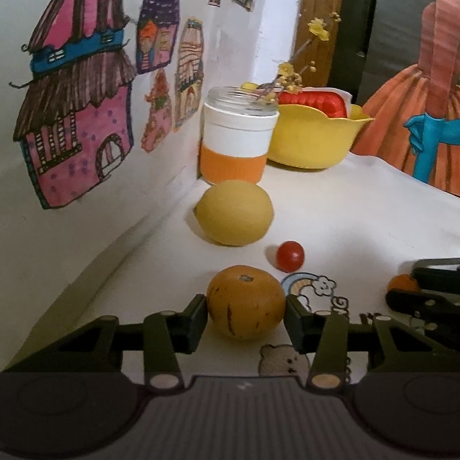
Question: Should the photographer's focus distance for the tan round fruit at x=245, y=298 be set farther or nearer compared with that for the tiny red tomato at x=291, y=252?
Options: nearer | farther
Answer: nearer

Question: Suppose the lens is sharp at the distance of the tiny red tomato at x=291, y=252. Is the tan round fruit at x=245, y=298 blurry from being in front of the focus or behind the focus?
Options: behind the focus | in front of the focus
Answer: in front of the focus

